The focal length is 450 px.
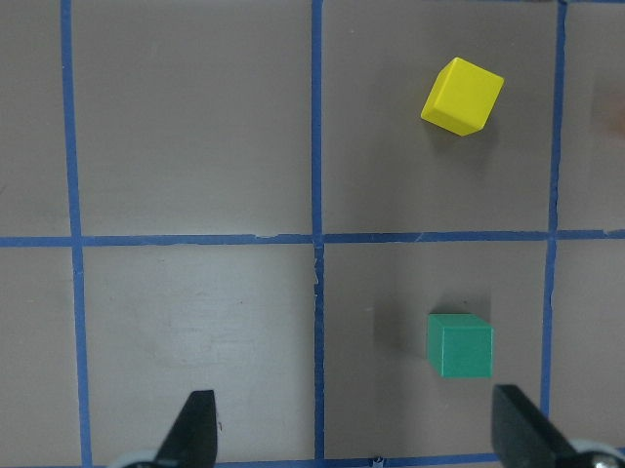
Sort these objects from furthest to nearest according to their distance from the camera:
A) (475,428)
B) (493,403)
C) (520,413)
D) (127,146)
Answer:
(475,428)
(127,146)
(493,403)
(520,413)

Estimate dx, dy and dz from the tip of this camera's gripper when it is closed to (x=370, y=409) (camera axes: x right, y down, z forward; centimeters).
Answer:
(4.6, 12.6, 31.6)

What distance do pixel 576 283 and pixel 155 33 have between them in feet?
1.620

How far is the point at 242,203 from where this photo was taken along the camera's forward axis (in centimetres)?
45.4

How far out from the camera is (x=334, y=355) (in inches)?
18.52

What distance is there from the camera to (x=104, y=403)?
466 mm

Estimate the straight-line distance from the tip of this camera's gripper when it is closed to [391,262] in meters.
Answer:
0.312

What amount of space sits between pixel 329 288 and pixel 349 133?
0.519ft

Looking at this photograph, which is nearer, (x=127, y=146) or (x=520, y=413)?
(x=520, y=413)

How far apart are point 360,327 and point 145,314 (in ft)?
0.724

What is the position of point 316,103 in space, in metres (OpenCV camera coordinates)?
(0.002, -0.131, 0.449)

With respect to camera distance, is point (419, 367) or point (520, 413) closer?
point (520, 413)

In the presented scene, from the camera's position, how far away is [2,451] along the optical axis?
467 millimetres

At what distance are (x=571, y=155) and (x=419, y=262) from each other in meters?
0.189

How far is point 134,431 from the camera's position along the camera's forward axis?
470 millimetres

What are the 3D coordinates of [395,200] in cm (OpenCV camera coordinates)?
(8.2, -3.6, 45.9)

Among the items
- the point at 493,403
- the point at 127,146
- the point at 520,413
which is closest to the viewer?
the point at 520,413

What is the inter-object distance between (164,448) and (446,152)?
0.408 metres

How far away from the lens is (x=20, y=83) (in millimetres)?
437

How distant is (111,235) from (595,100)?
505mm

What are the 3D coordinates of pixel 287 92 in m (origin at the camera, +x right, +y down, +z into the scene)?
(-0.027, -0.142, 0.447)

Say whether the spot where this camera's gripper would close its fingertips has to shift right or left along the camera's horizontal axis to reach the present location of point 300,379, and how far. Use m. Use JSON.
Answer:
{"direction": "left", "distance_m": 0.028}

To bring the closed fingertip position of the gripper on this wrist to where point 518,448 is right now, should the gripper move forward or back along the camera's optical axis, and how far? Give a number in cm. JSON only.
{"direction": "back", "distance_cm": 3.4}

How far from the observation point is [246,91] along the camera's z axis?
1.461ft

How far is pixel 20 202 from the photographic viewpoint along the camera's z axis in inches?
17.60

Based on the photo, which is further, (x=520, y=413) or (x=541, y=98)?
(x=541, y=98)

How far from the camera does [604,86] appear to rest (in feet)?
1.496
